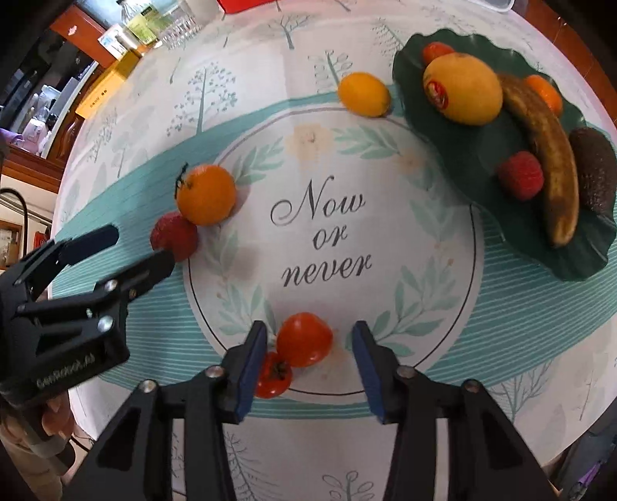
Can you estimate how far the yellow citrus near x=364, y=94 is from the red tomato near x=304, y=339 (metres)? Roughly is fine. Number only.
0.15

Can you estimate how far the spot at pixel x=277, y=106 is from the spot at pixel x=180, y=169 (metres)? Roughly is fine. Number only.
0.10

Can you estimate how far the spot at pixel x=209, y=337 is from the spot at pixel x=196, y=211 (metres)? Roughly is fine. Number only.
0.08

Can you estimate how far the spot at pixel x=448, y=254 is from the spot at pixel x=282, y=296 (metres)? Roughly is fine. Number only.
0.10

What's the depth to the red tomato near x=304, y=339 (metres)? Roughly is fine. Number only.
0.11

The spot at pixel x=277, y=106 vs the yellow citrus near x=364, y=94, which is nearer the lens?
yellow citrus near x=364, y=94

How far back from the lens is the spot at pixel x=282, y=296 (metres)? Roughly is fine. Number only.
0.14

